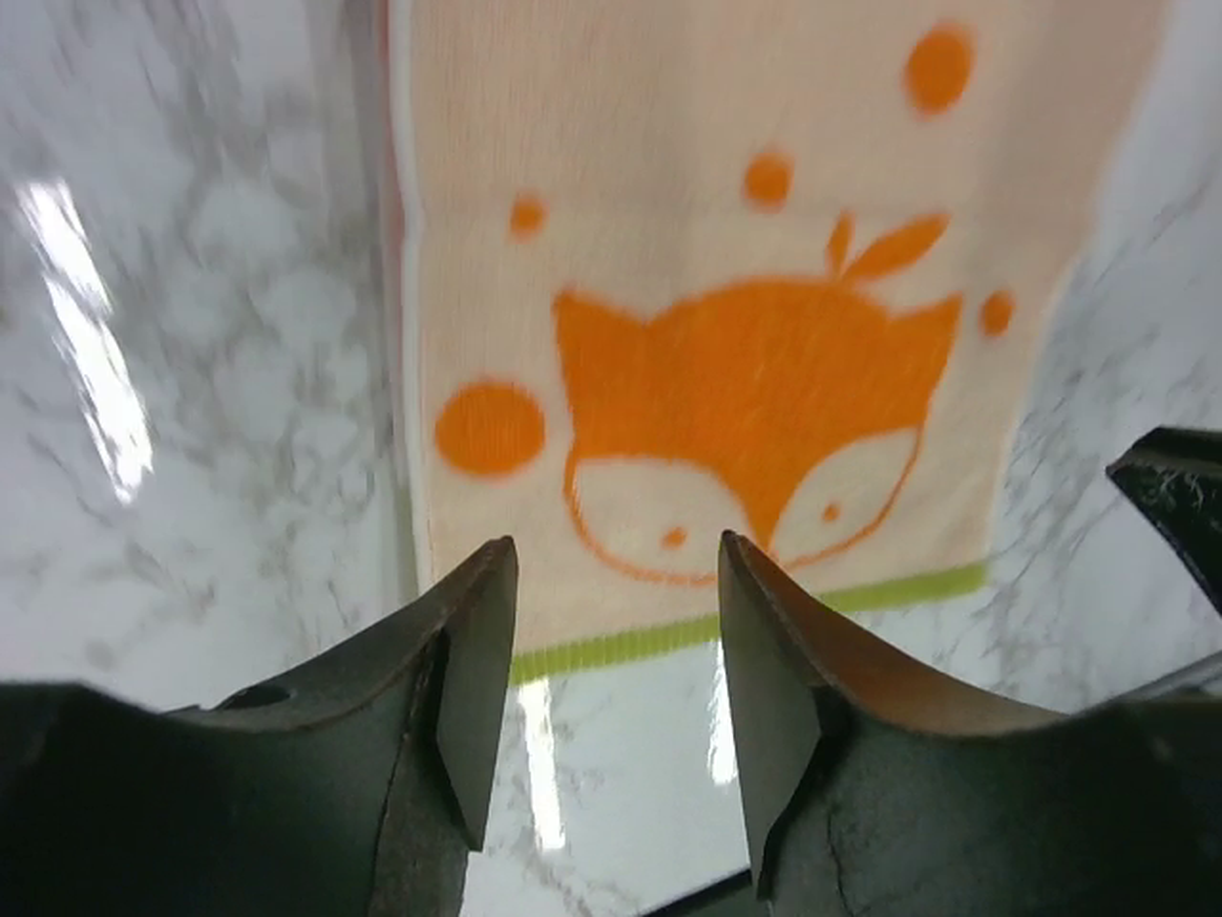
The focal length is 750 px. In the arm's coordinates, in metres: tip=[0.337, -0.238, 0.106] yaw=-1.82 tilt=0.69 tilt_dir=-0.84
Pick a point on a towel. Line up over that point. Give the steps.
Towel: pixel (739, 253)
Going straight down, the gripper lands at: (502, 446)
Error right in the picture: about 0.076 m
Error up in the picture: about 0.052 m
Picture right, in the arm's axes = (cos(yaw), sin(yaw)) = (cos(-1.82), sin(-1.82)) = (-0.247, -0.969)
Picture up, in the arm's axes = (-sin(yaw), cos(yaw)) = (0.969, -0.247)
Move = error right * picture right + error up * picture up = 0.076 * (-0.247, -0.969) + 0.052 * (0.969, -0.247) = (0.032, -0.086) m
New position = tip + move = (0.337, -0.238) + (0.032, -0.086) = (0.369, -0.324) m
Length of the move = sqrt(0.032^2 + (-0.086)^2) = 0.092 m
Lined up already (within 0.02 m)? 0.092 >= 0.02, so no
